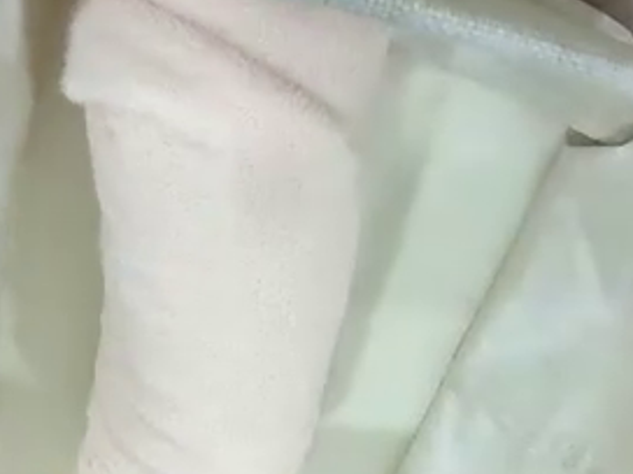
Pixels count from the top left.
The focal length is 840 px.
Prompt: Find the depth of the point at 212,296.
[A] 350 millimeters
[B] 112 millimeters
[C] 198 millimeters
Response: [C]

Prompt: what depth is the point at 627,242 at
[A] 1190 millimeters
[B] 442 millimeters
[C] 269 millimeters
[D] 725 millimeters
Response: [C]

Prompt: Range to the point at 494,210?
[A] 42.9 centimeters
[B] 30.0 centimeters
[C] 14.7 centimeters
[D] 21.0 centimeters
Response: [B]

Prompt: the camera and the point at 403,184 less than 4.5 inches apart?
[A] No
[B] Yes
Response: [A]

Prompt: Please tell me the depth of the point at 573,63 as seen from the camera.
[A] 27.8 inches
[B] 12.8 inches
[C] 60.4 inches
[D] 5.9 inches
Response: [D]

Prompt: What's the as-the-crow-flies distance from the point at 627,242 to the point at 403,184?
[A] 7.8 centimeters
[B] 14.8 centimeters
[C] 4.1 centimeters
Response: [A]

